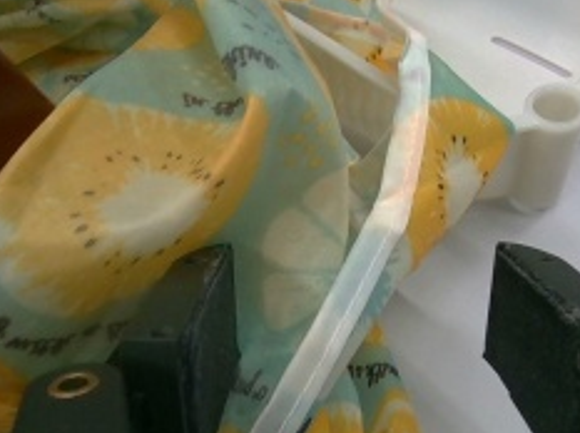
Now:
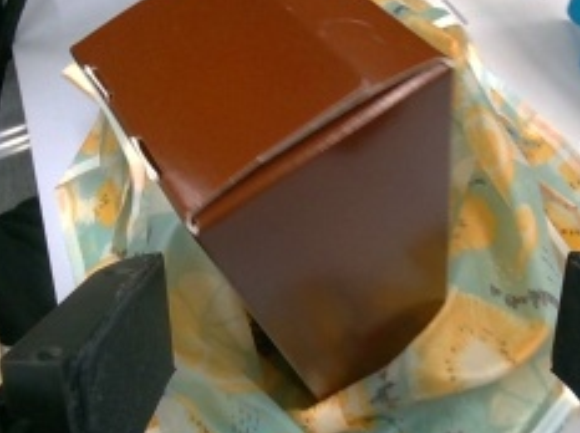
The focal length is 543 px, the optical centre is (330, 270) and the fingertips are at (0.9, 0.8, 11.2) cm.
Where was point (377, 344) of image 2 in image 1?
out of view
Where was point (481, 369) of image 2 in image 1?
[152, 211]
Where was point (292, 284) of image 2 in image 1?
out of view
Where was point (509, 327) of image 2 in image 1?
[215, 139]
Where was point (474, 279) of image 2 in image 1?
[140, 87]
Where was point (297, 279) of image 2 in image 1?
out of view
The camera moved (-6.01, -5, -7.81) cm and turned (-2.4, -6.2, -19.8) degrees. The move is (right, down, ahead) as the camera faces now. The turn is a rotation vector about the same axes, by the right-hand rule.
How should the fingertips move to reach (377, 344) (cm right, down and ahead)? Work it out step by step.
In image 1: out of view, so can't triangulate
Depth ≈ 15.8 cm
Right of the camera = (x − centre x) × depth / focal length = (377 − 330) × 15.8 / 543 = 1.4 cm
Down from the camera = (y − centre y) × depth / focal length = (344 − 270) × 15.8 / 543 = 2.2 cm
Offset = (right, down, depth) − fingertips = (1.4, 2.2, 15.8) − (0.9, 0.8, 11.2) = (0.5, 1.4, 4.6) cm
Between the fingers? no
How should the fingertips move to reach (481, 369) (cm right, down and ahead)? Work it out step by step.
In image 1: (152, 211)
Lens distortion: small
Corrected for the turn = (152, 211) rotated by (2.4, 6.2, 19.8) degrees = (246, 144)
Disparity in x = 246 − 481 = -235 px
Pixels from centre = 246 − 330 = -84 px
Depth = (focal length × move right − pixels from centre × move ahead) / disparity = (543 × (-6.01) − (-84) × (-7.81)) / (-235) = (-3263.43 − 656.04) / (-235) = -3919.47 / (-235) = 16.7 cm
Right of the camera = (x − centre x) × depth / focal length = (481 − 330) × 16.7 / 543 = 4.6 cm
Down from the camera = (y − centre y) × depth / focal length = (369 − 270) × 16.7 / 543 = 3.0 cm
Offset = (right, down, depth) − fingertips = (4.6, 3.0, 16.7) − (0.9, 0.8, 11.2) = (3.7, 2.2, 5.5) cm
Between the fingers? no
